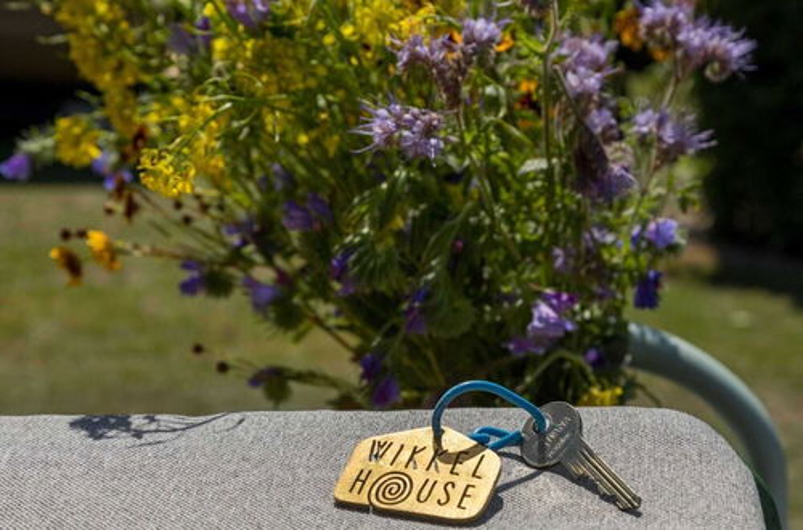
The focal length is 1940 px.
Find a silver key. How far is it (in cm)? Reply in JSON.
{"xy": [572, 453], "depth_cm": 73.1}
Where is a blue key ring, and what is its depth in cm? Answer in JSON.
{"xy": [489, 431], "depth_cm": 75.8}
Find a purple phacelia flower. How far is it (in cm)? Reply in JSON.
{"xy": [403, 130], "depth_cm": 84.3}
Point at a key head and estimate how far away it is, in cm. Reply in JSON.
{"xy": [553, 436], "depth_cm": 73.6}
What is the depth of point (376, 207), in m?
0.922
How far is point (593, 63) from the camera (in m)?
0.939
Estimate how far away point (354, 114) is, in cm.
96.6
